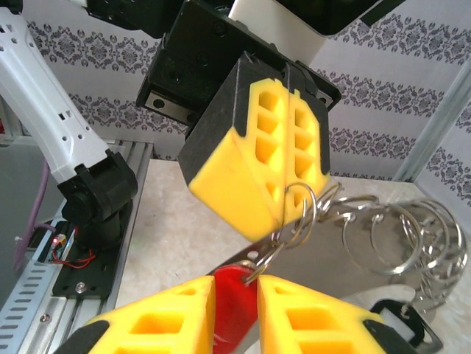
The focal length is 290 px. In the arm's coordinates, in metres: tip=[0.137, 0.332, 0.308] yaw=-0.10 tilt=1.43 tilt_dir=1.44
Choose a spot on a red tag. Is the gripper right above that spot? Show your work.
Red tag: at (236, 298)
Where the gripper would land: (227, 323)
Error right in the picture ≈ 0.002 m
Error up in the picture ≈ 0.006 m
Picture right, in the arm's axes = (cos(yaw), sin(yaw)) = (cos(-0.10), sin(-0.10)) = (0.995, -0.100)
Picture up, in the arm's axes = (-sin(yaw), cos(yaw)) = (0.100, 0.995)
Move = error right · picture right + error up · picture up = 0.002 · (0.995, -0.100) + 0.006 · (0.100, 0.995) = (0.003, 0.006) m
Goal = tip + move = (0.137, 0.332) + (0.003, 0.006) = (0.140, 0.338) m
Length of the move = √(0.003² + 0.006²) = 0.007 m
Lined up (within 0.02 m)? 0.007 < 0.02, so yes
